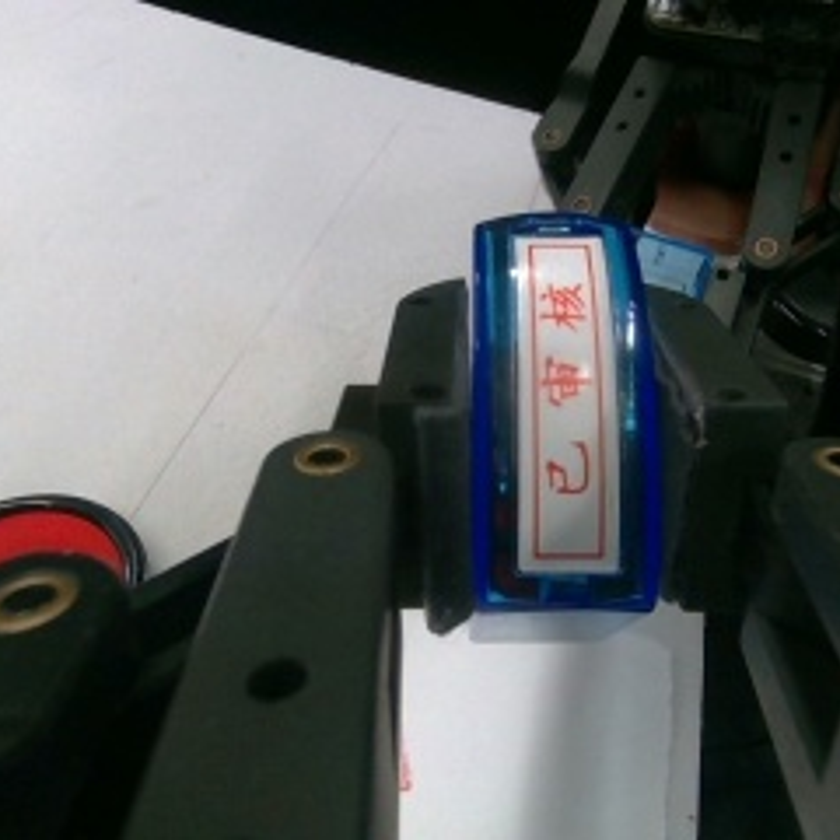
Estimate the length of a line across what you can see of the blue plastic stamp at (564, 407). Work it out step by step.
Actual span ≈ 5.3 cm
Edge pixels: (562, 214), (568, 606)
Span in pixels = √((568 − 562)² + (606 − 214)²) = 392 px
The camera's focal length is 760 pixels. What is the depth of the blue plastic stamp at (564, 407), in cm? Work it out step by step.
Distance = focal length × actual span / span in pixels = 760 × 5.3 / 392 = 10.3 cm
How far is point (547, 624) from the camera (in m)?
0.101
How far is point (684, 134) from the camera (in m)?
0.224
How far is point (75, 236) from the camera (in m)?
0.339
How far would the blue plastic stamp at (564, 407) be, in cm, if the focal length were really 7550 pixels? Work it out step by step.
Distance = focal length × actual span / span in pixels = 7550 × 5.3 / 392 = 102.1 cm
